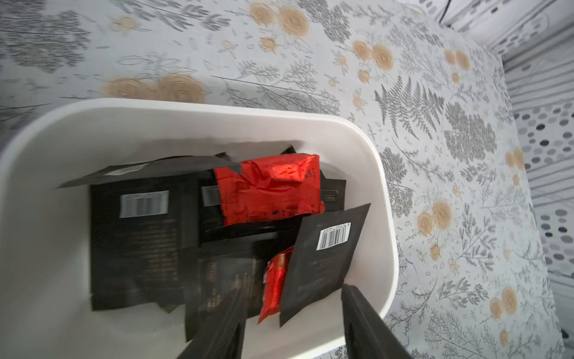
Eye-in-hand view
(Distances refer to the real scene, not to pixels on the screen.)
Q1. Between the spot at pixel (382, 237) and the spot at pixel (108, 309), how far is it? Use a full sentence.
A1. In the real scene, the spot at pixel (108, 309) and the spot at pixel (382, 237) are separated by 22 cm, point to point.

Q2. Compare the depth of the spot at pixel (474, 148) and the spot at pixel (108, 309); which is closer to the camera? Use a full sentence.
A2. Checking the spot at pixel (474, 148) against the spot at pixel (108, 309), the one with less depth is the spot at pixel (108, 309).

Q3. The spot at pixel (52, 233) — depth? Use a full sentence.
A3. The distance from the camera to the spot at pixel (52, 233) is 12 cm.

